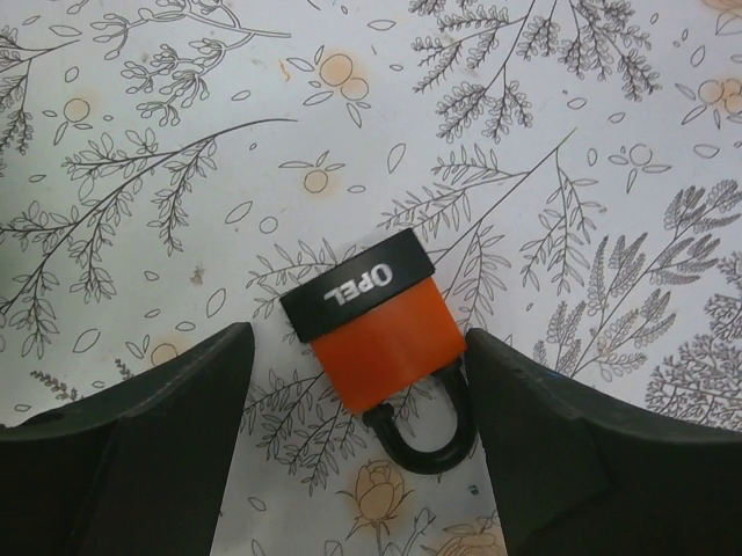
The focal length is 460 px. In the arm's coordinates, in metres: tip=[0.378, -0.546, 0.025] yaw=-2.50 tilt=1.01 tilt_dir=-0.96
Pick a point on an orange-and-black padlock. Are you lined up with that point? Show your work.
Orange-and-black padlock: at (375, 319)
Spot straight below the gripper: (357, 337)
Gap right in the picture ≈ 0.004 m
Gap up in the picture ≈ 0.005 m
Picture right, in the arm's axes = (cos(yaw), sin(yaw)) = (cos(-2.50), sin(-2.50)) = (-0.801, -0.598)
Picture up, in the arm's axes = (-sin(yaw), cos(yaw)) = (0.598, -0.801)
Move = gap right * picture right + gap up * picture up = 0.004 * (-0.801, -0.598) + 0.005 * (0.598, -0.801) = (0.000, -0.006) m
Goal = tip + move = (0.378, -0.546) + (0.000, -0.006) = (0.378, -0.552) m
Length of the move = sqrt(0.000^2 + (-0.006)^2) = 0.006 m
Lined up (within 0.02 m)? 0.006 < 0.02, so yes
